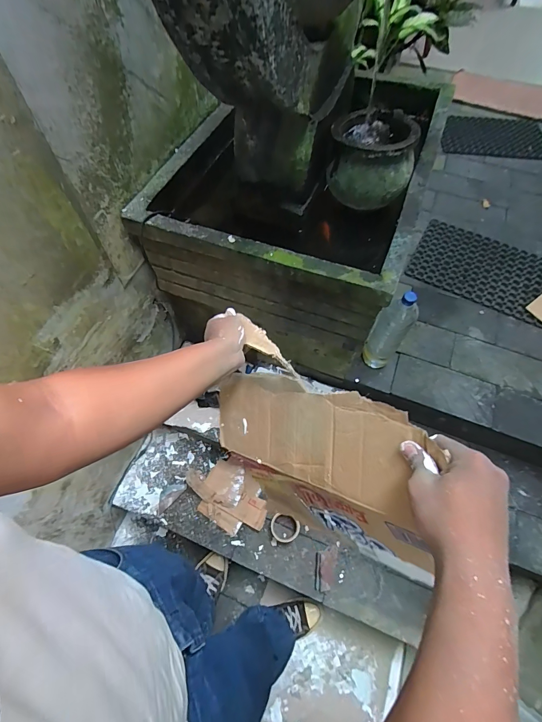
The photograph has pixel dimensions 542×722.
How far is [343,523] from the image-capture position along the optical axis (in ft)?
1.64

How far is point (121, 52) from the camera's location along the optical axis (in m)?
0.63

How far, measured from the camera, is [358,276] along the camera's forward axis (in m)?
0.67

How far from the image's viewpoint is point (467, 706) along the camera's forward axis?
20.3 centimetres

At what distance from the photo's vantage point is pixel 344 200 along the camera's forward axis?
82.8cm

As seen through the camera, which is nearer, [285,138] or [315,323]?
[285,138]

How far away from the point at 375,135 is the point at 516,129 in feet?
4.90

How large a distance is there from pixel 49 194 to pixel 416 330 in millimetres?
1034

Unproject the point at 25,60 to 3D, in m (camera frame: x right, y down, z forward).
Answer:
(-0.351, -0.431, 0.488)

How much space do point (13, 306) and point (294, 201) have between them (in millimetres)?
612

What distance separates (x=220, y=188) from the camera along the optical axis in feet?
2.93

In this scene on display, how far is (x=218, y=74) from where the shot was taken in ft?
1.73

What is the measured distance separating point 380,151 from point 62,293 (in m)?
0.71

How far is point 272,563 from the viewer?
3.484ft

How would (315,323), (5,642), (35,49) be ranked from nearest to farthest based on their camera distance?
1. (5,642)
2. (35,49)
3. (315,323)

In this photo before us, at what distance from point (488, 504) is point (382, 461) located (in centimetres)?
12.0

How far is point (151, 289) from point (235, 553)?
855mm

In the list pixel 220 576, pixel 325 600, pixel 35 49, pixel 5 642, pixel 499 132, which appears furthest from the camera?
pixel 499 132

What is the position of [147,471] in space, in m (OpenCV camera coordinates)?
(-0.428, 0.385, 1.181)

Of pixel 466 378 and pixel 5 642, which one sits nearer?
pixel 5 642

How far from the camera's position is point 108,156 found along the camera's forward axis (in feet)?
2.23

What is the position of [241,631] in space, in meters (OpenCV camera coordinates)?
(-0.068, 0.611, 0.769)

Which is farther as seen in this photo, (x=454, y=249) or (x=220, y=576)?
(x=454, y=249)
